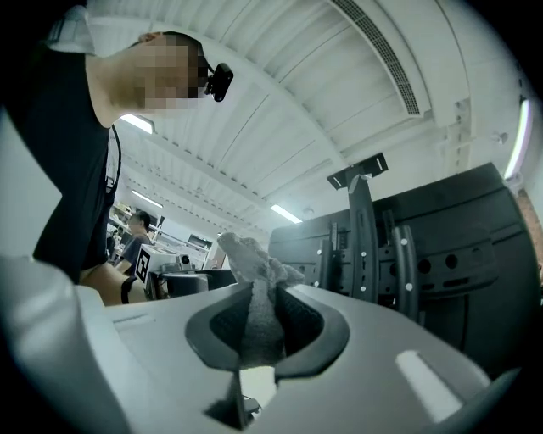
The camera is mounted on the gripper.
Pixel (325,203) is it farther from camera than the grey cloth near (252,275)? Answer yes or no. -> Yes.
In this image, which is closer: pixel (336,134) or pixel (299,202)? -> Pixel (336,134).
Say whether pixel (197,290) sits closer to the lens than pixel (283,191) does. Answer yes or no. -> Yes.
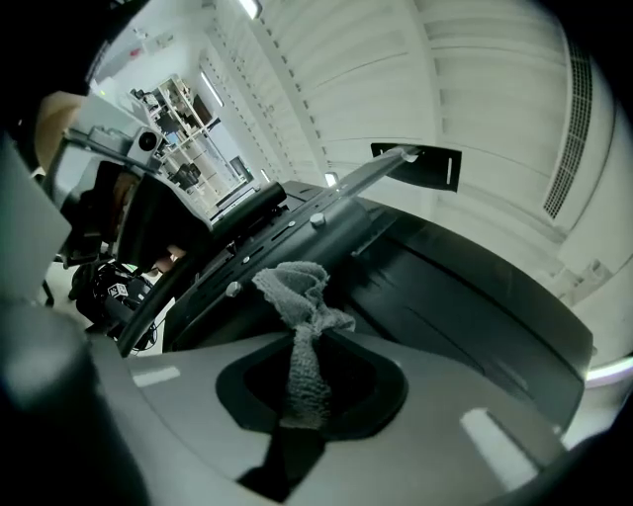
The cloth near (296,287) is it farther from camera than pixel (318,127)? Answer yes or no. -> No.
In this image, which is closer: pixel (377,146) or pixel (419,146)? -> Pixel (419,146).
Say whether pixel (452,220) sits closer to the lens than pixel (289,343) does. Answer yes or no. -> No.
